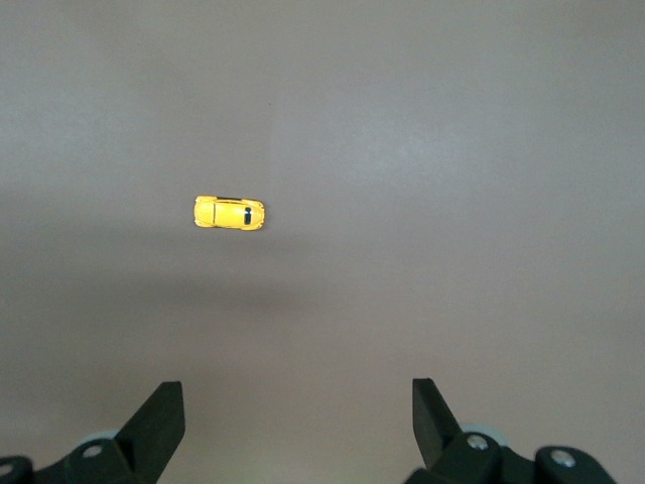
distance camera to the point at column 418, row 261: 61.5 centimeters
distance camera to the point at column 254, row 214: 57.7 centimeters
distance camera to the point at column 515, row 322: 62.9 centimeters
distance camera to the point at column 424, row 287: 62.1 centimeters
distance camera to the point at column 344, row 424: 65.4 centimeters
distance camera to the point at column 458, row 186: 59.8 centimeters
